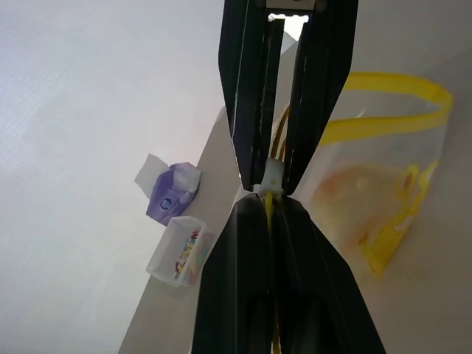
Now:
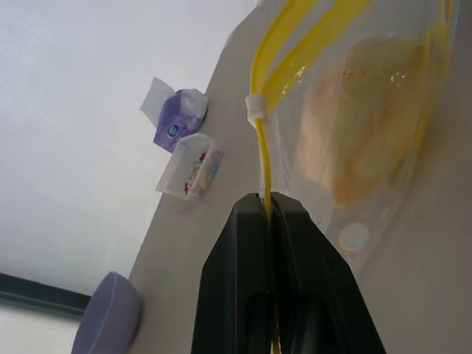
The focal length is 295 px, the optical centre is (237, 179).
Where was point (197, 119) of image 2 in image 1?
[189, 193]
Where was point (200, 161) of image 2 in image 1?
[191, 240]
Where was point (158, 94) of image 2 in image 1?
[153, 169]
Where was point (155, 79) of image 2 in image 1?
[150, 155]
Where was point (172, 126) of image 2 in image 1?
[165, 199]
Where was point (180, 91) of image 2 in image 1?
[173, 166]
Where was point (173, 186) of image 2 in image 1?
[163, 268]
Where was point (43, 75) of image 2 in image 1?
[41, 148]
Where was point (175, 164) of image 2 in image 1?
[166, 243]
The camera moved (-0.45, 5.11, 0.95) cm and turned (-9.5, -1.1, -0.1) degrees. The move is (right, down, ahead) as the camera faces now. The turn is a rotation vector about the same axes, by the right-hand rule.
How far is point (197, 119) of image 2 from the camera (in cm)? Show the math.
Same point in image 1: (189, 193)
Lens distortion: small
With the camera's turn undone = (189, 193) rotated by (9.5, 1.1, 0.1) degrees = (195, 144)
Shift in y = 144 - 119 = 25 px
Pixels from centre = 144 - 179 = -35 px
Depth = (focal length × move down - pixels from centre × move ahead) / shift = (295 × 5.11 - (-35) × 0.95) / 25 = (1507.45 - (-33.25)) / 25 = 1540.7 / 25 = 61.6 cm
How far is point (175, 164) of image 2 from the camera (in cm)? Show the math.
Same point in image 1: (166, 243)
Lens distortion: small
With the camera's turn undone = (166, 243) rotated by (9.5, 1.1, 0.1) degrees = (173, 193)
Shift in y = 193 - 164 = 29 px
Pixels from centre = 193 - 179 = 14 px
Depth = (focal length × move down - pixels from centre × move ahead) / shift = (295 × 5.11 - 14 × 0.95) / 29 = (1507.45 - 13.3) / 29 = 1494.15 / 29 = 51.5 cm
